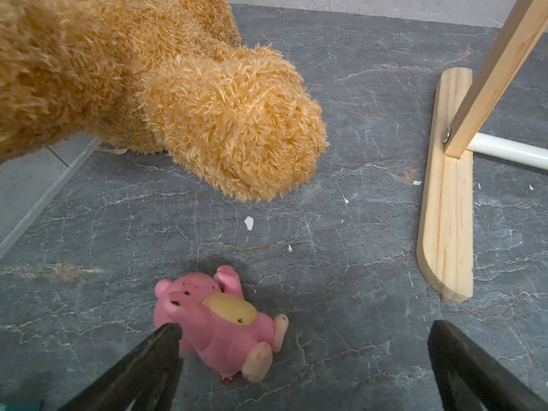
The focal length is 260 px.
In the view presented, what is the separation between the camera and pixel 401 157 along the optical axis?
201 mm

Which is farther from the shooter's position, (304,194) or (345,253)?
(304,194)

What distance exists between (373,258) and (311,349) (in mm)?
63

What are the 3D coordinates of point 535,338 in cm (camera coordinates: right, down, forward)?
(14.3, 6.9, 12.4)

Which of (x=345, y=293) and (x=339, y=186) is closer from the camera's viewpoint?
(x=345, y=293)

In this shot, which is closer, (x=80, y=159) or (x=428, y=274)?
(x=428, y=274)

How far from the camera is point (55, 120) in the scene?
12.0cm

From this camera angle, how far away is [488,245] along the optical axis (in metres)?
0.154

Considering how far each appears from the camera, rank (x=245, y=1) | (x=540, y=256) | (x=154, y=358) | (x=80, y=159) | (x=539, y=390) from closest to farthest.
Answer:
(x=154, y=358), (x=539, y=390), (x=540, y=256), (x=80, y=159), (x=245, y=1)

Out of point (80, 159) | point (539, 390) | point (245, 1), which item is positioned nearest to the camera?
point (539, 390)

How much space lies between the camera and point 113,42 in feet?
0.523

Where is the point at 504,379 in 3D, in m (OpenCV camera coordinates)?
(0.058, 0.041, 0.058)

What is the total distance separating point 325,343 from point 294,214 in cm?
7.9

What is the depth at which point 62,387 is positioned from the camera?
14.5 centimetres

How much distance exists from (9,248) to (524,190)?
0.366 m

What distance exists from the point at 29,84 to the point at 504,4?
0.479 meters

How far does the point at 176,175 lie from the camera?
213 millimetres

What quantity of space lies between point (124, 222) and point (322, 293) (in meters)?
0.144

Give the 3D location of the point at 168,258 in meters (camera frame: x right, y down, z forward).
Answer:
(-0.066, 0.032, 0.175)

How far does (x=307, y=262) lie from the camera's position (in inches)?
6.41

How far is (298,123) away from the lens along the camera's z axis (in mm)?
121

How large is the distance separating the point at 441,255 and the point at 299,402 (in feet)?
0.357

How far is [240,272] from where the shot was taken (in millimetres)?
165
